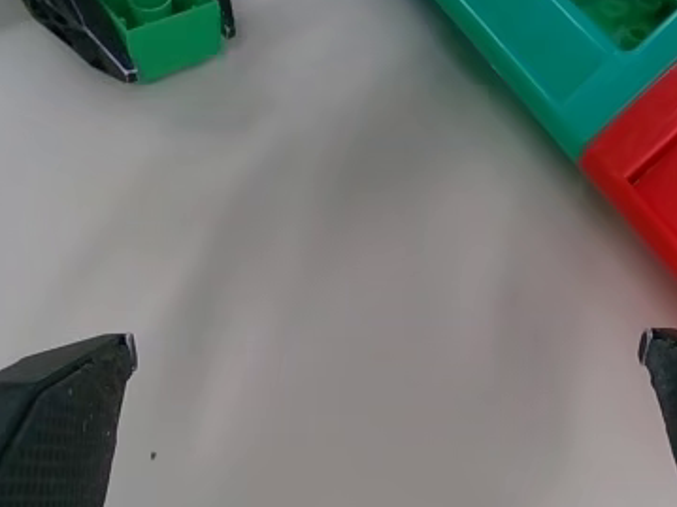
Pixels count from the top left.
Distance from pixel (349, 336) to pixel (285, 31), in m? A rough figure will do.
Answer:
0.13 meters
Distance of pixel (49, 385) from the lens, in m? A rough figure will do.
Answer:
0.08 meters
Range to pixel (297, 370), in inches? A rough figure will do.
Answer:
7 inches
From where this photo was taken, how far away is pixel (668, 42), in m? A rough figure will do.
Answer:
0.19 meters
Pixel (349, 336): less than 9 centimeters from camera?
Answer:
No
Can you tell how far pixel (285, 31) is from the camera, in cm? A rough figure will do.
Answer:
28 centimeters
